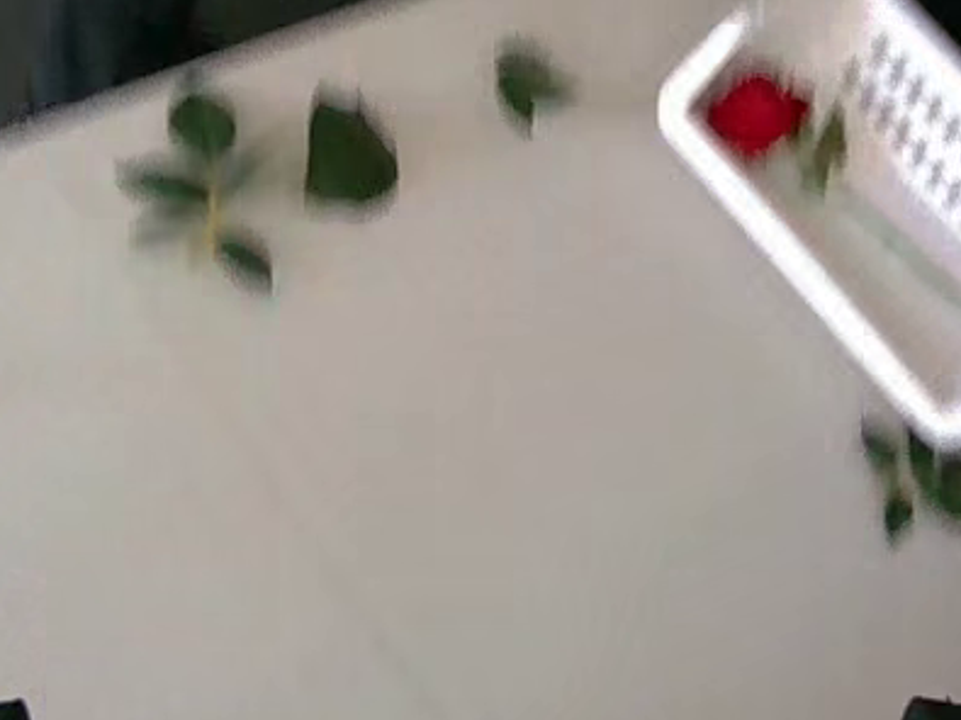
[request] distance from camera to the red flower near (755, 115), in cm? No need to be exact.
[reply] The red flower near (755, 115) sits about 80 centimetres away.
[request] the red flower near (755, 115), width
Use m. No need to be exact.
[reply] My estimate is 0.07 metres.
